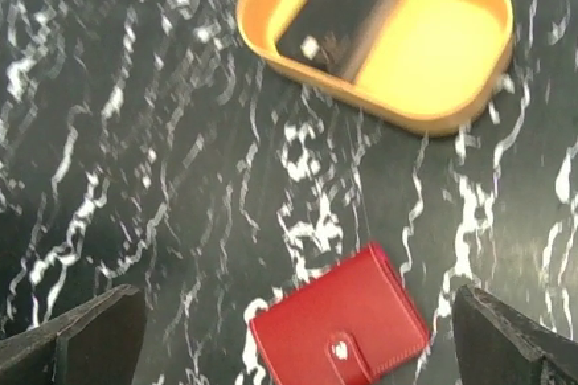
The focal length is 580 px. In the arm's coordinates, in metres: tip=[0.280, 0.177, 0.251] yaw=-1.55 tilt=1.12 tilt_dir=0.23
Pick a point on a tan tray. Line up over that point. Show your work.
Tan tray: at (438, 56)
Going straight down, the gripper lands at: (450, 328)
Gap right in the image ≈ 0.003 m
Gap up in the image ≈ 0.183 m
Image right, in the arm's axes = (cos(yaw), sin(yaw)) = (cos(-1.55), sin(-1.55)) = (0.021, -1.000)
Image up, in the arm's axes = (-sin(yaw), cos(yaw)) = (1.000, 0.021)
Move = gap right * image right + gap up * image up = 0.003 * (0.021, -1.000) + 0.183 * (1.000, 0.021) = (0.183, 0.001) m
Goal = tip + move = (0.280, 0.177) + (0.183, 0.001) = (0.463, 0.178) m
Distance to move = sqrt(0.183^2 + 0.001^2) = 0.183 m
Lined up before moving (within 0.02 m)? 0.183 >= 0.02, so no
